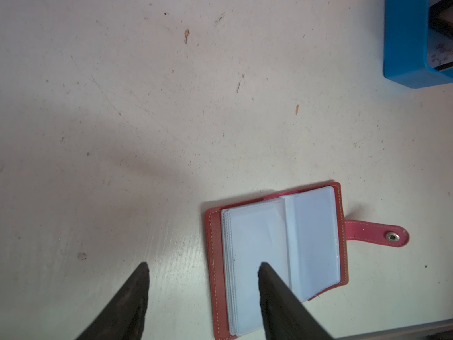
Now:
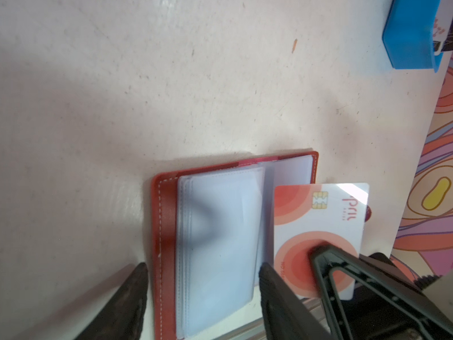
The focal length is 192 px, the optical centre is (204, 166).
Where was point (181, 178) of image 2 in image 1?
[222, 210]
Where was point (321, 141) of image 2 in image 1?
[343, 172]
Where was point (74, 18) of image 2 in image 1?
[164, 135]
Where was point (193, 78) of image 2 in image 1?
[224, 149]
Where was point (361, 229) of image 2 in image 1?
moved
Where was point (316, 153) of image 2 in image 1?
[337, 183]
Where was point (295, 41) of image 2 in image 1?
[297, 106]
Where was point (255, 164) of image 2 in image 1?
[277, 198]
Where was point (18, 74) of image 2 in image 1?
[143, 166]
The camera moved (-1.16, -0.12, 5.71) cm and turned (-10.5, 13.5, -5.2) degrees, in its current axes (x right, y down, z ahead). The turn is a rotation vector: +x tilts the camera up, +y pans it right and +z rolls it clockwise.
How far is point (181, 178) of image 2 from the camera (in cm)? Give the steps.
In image 1: (222, 210)
Lens distortion: small
Corrected for the turn = (222, 210) rotated by (10.5, -13.5, 5.2) degrees = (174, 174)
Parallax in x = 174 - 181 = -7 px, too small to triangulate
Estimated depth ≈ 9.5 cm
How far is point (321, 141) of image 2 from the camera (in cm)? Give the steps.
In image 1: (343, 172)
Lens distortion: small
Corrected for the turn = (343, 172) rotated by (10.5, -13.5, 5.2) degrees = (284, 147)
Parallax in x = 284 - 321 = -37 px
Pixels from centre = 284 - 204 = 80 px
Depth = (focal length * move right - pixels from centre * move ahead) / parallax = (192 * (-1.16) - 80 * 5.71) / (-37) = (-222.72 - 456.8) / (-37) = -679.52 / (-37) = 18.4 cm
